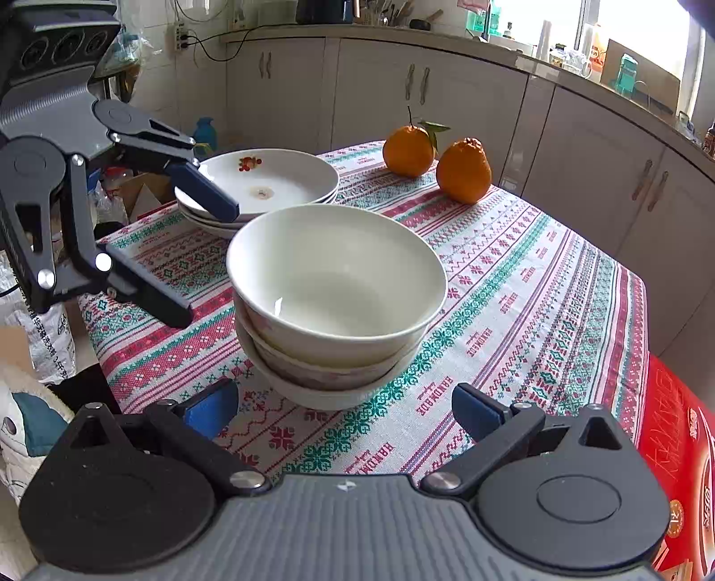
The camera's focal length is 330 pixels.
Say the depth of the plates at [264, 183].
Estimated at 38.9cm.

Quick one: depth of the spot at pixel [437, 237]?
Roughly 36.7cm.

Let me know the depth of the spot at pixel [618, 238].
76.3cm, roughly.

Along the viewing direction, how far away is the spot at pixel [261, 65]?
That's 130.3cm.

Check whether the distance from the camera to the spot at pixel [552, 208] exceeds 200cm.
No

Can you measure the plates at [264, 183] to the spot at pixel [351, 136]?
I get 103.2cm.

